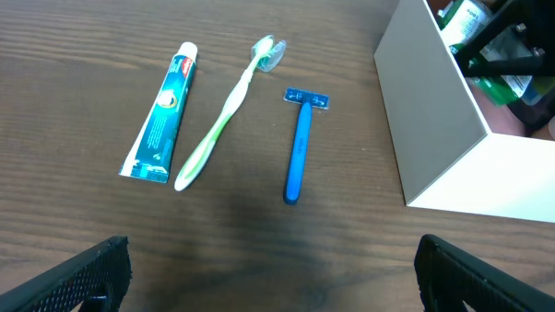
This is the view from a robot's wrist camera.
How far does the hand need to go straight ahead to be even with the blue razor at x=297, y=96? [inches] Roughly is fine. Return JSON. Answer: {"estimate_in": 8}
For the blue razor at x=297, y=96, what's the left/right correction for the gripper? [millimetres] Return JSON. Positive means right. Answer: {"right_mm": 29}
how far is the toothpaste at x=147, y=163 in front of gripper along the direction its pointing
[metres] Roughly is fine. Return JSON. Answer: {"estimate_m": 0.12}
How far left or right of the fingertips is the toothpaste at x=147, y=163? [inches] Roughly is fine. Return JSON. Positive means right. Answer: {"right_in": -3}
